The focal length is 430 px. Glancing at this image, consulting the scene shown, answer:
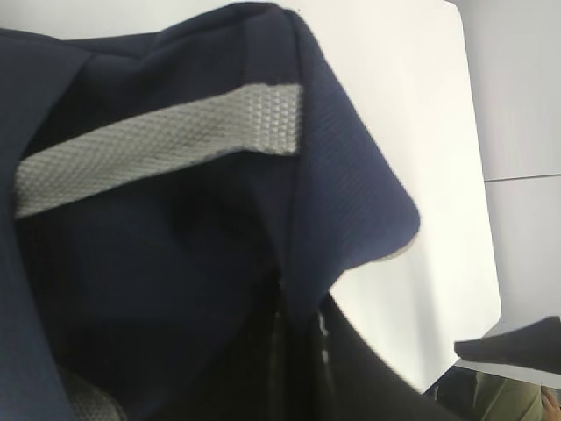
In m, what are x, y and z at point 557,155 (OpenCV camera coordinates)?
(0.443, -0.065, 0.698)

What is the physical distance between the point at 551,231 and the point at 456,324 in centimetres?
23.7

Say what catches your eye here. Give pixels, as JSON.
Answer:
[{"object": "grey strap", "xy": [158, 148]}]

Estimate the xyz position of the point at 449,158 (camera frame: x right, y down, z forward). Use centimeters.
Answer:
(25.7, -5.8, 66.2)

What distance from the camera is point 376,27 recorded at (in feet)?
1.783

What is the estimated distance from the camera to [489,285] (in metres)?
0.742

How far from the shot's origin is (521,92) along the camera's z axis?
0.720 meters

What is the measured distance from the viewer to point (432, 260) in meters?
0.613

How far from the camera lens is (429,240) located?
61.1cm

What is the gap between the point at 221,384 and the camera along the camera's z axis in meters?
0.070

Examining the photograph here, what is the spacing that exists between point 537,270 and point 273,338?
0.793 meters

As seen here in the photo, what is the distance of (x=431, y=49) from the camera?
0.638 meters

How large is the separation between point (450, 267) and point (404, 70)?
0.966 ft

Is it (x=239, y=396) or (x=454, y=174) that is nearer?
(x=239, y=396)

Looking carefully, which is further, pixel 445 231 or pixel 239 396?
pixel 445 231

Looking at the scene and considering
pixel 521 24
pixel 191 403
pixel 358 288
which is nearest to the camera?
pixel 191 403

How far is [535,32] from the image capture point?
0.690m

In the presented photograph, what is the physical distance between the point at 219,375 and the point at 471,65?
81.3 cm
